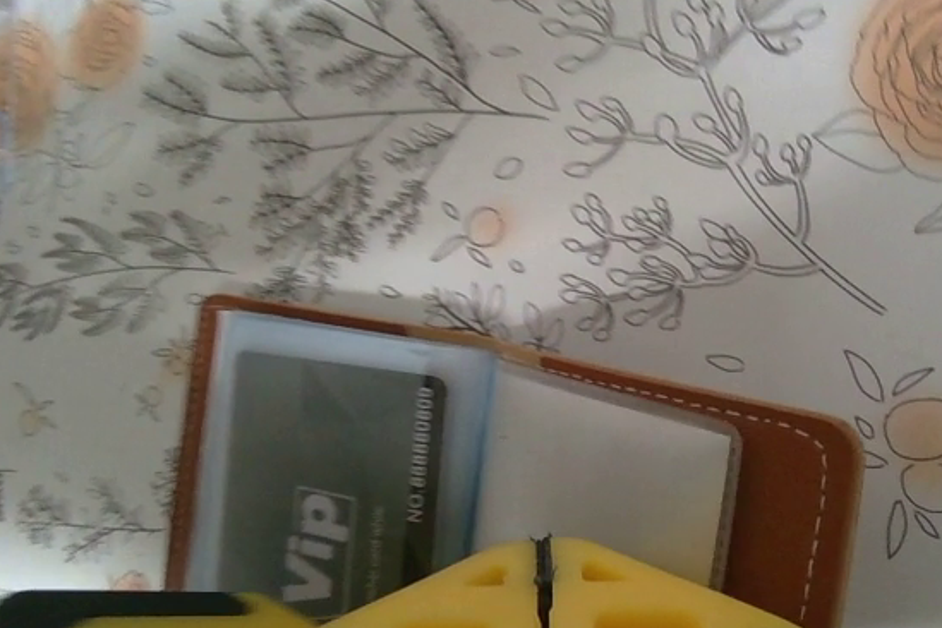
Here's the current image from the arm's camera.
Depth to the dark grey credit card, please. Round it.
About 14 cm.
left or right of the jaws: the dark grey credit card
Left.
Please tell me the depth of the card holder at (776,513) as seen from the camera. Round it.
About 11 cm.
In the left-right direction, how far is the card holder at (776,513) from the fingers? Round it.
Right: 4 cm.
